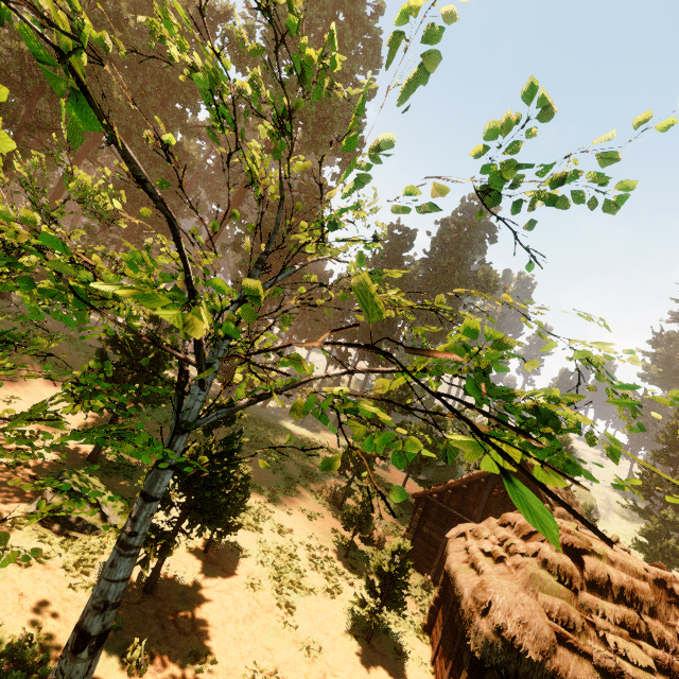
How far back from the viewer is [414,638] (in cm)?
1322

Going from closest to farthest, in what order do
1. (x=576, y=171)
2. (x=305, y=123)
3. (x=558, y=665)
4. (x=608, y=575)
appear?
(x=576, y=171) < (x=558, y=665) < (x=608, y=575) < (x=305, y=123)

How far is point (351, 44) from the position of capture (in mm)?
34719

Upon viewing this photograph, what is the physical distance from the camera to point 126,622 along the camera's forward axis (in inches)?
356

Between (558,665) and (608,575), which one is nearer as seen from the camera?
(558,665)

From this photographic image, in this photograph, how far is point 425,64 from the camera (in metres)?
3.40

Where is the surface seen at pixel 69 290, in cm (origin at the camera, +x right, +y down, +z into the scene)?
(-409, -75, 515)

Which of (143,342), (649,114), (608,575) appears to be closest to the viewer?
(649,114)

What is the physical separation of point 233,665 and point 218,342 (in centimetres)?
938

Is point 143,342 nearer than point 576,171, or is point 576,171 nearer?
point 576,171

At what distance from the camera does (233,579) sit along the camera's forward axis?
12328mm

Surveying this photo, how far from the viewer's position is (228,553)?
13656mm

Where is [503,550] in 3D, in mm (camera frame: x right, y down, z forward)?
(5428, 6974, 11242)

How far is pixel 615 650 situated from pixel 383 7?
2130 inches

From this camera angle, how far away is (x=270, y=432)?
33.1 m

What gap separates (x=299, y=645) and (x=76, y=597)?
6636mm

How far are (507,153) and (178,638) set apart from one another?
13.3 m

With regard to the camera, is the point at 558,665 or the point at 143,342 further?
the point at 143,342

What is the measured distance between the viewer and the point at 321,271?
55750 millimetres

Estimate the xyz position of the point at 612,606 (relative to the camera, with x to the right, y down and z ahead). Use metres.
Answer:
(7.14, 6.97, 8.87)

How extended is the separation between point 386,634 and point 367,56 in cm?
5035

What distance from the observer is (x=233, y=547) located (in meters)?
14.2

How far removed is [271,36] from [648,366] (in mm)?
89062
